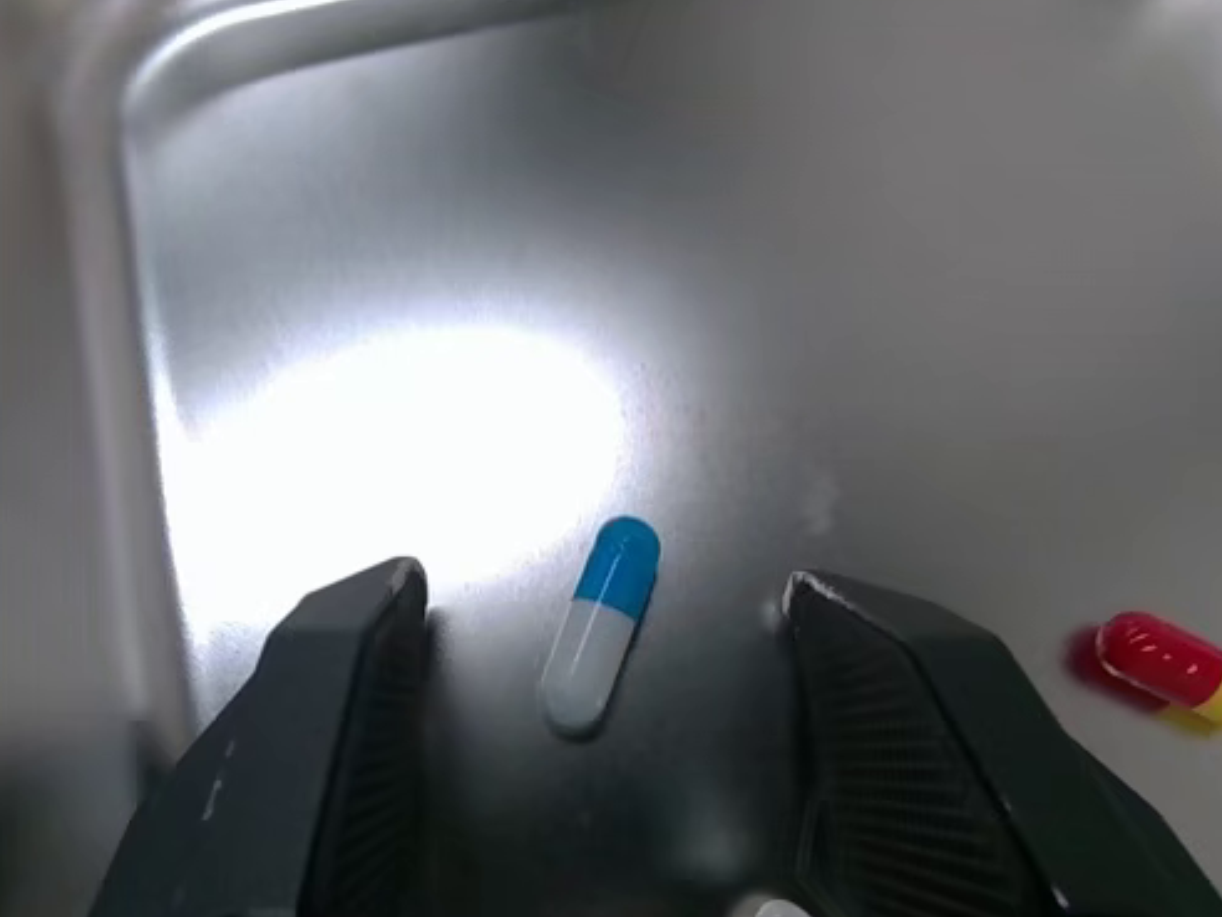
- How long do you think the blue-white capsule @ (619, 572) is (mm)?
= 25
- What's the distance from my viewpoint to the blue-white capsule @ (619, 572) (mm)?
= 107
